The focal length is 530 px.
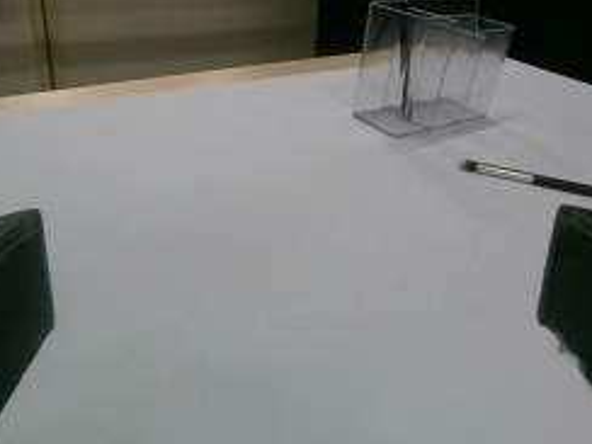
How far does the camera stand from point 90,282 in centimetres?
25.6

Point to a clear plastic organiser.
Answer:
(435,66)

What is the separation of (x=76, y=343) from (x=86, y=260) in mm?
58

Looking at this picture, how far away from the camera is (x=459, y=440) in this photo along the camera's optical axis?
0.695 ft

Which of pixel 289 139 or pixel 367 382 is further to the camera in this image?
pixel 289 139

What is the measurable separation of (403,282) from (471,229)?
0.080 m

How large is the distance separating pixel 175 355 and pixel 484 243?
200 millimetres

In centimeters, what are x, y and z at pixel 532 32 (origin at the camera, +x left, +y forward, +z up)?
(-43.2, 99.4, 34.9)

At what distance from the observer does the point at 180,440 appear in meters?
0.193

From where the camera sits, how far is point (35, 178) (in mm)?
331

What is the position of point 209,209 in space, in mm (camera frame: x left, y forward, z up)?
(54, 324, 8)

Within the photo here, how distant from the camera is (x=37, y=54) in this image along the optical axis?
1.398 metres

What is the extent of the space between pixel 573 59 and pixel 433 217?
2.508 ft

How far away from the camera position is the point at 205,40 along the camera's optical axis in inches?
66.57

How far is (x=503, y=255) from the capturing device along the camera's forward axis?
1.053 feet

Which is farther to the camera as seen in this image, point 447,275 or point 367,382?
point 447,275

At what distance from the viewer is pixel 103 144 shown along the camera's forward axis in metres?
0.382

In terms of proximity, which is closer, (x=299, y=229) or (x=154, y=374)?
(x=154, y=374)
